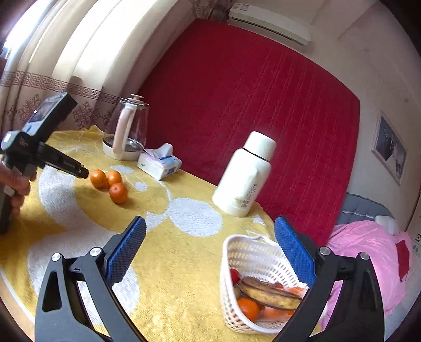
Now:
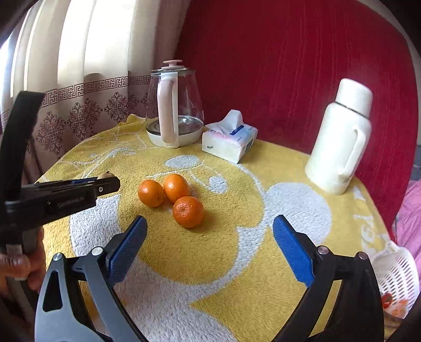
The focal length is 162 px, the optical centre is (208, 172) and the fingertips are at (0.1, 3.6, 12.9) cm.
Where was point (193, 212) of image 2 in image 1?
[121, 192]
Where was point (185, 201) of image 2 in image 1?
[118, 185]
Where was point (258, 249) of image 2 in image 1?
[157, 225]
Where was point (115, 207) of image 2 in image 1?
[72, 181]
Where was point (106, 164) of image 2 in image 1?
[70, 154]
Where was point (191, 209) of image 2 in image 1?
[120, 190]
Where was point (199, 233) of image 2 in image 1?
[121, 207]
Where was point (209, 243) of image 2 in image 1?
[127, 214]
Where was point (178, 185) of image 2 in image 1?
[116, 178]
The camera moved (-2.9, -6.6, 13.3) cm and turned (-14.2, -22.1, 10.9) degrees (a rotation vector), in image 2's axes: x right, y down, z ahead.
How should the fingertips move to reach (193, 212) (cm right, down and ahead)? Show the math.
Match in image 1: (121, 192)
Lens distortion: too large to triangulate
Depth ~ 18.7 cm
Right of the camera = (x - centre x) * depth / focal length = (193 - 208) * 18.7 / 162 = -1.7 cm
Down from the camera = (y - centre y) * depth / focal length = (212 - 172) * 18.7 / 162 = 4.6 cm
Offset = (right, down, depth) - fingertips = (-1.7, 4.6, 18.7) - (0.1, 3.6, 12.9) = (-1.8, 1.0, 5.8) cm
If I closed now, would that point be between the fingertips? no
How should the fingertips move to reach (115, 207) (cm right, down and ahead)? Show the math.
Match in image 1: (72, 181)
Lens distortion: too large to triangulate
Depth ~ 21.2 cm
Right of the camera ~ -14.1 cm
Down from the camera ~ 5.3 cm
Offset = (right, down, depth) - fingertips = (-14.1, 5.3, 21.2) - (0.1, 3.6, 12.9) = (-14.2, 1.7, 8.3) cm
If I closed now, would that point be between the fingertips? no
